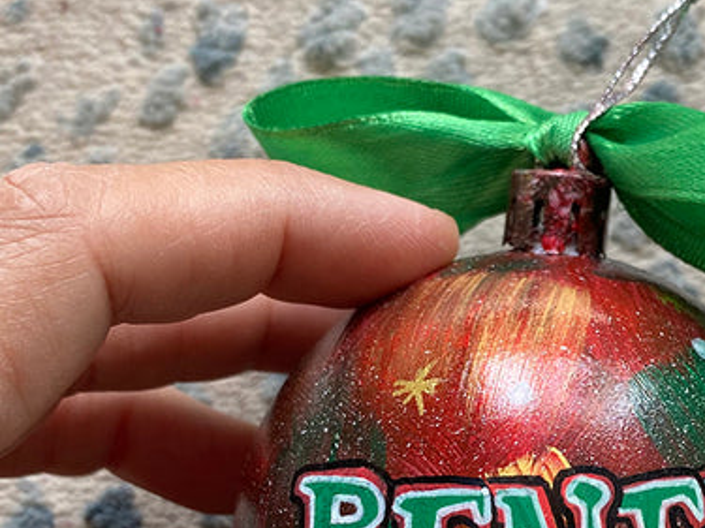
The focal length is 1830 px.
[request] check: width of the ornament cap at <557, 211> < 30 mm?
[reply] yes
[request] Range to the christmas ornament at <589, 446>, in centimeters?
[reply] 22.8 cm
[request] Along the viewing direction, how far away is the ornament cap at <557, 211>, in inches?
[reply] 10.0 in
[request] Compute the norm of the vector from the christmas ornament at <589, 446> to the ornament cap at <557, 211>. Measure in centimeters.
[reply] 4.3 cm
